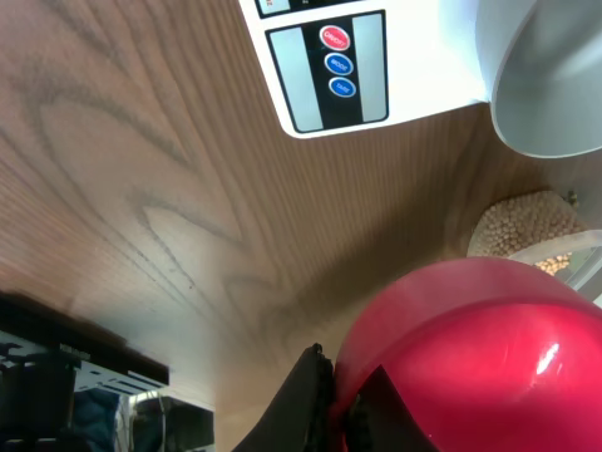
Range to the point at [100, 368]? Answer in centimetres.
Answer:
46.5 centimetres
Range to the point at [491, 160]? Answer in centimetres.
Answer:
31.6 centimetres
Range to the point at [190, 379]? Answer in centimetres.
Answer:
65.6 centimetres
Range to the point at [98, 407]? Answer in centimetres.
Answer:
49.9 centimetres
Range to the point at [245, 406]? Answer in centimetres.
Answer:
89.8 centimetres
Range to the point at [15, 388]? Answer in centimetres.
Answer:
39.1 centimetres
